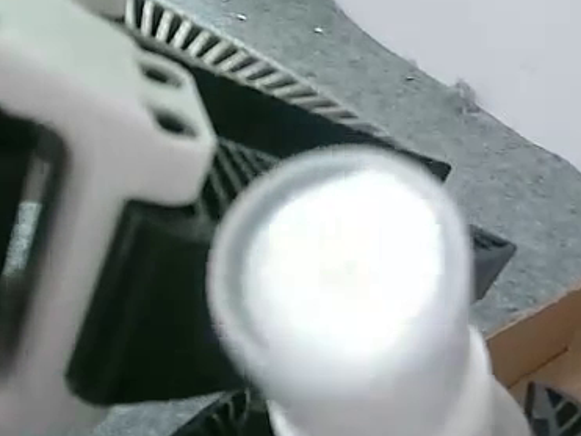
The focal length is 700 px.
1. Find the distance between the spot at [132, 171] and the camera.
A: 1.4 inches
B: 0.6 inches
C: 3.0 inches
C
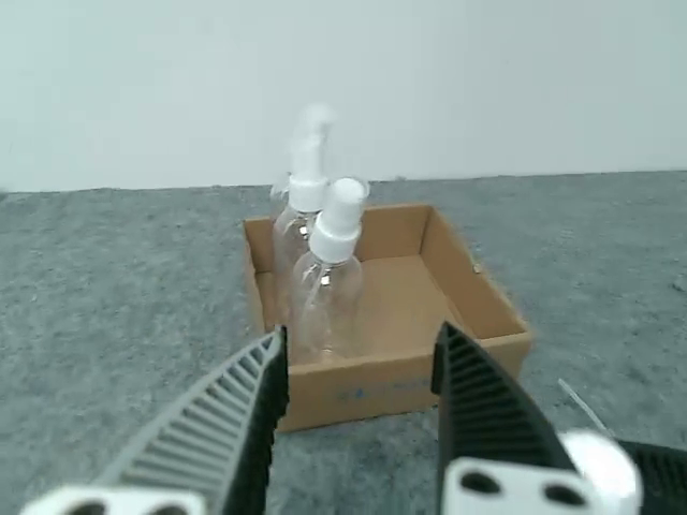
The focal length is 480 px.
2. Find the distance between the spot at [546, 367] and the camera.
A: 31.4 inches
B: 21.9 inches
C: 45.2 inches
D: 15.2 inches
D
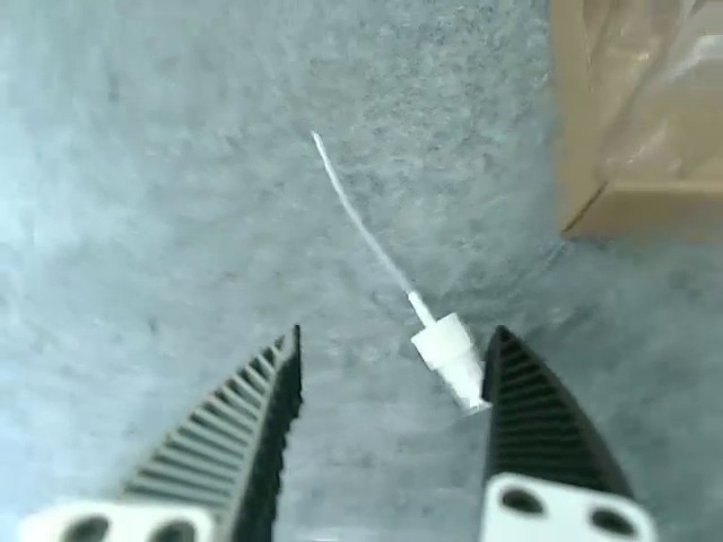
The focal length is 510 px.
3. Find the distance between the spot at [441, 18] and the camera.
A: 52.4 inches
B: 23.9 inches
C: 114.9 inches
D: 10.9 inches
D
